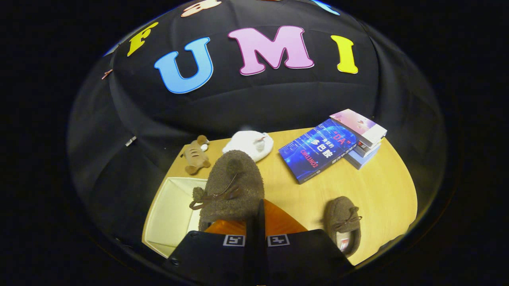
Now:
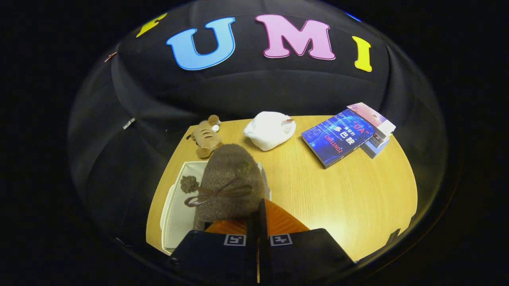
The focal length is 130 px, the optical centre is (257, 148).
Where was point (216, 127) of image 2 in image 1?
[205, 146]
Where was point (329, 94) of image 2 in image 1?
[313, 105]
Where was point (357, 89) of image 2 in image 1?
[344, 94]
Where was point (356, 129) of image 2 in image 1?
[335, 140]
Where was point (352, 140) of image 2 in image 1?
[330, 153]
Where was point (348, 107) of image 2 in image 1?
[331, 116]
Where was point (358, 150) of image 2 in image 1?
[341, 162]
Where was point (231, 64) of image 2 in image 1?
[212, 85]
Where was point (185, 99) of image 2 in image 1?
[178, 120]
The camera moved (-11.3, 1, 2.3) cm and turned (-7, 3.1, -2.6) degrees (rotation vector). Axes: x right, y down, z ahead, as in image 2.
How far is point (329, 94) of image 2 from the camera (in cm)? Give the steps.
In image 1: (313, 105)
Lens distortion: too large to triangulate
Depth ≈ 57.3 cm
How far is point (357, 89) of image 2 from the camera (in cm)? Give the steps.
In image 1: (344, 94)
Lens distortion: too large to triangulate
Depth ≈ 52.0 cm
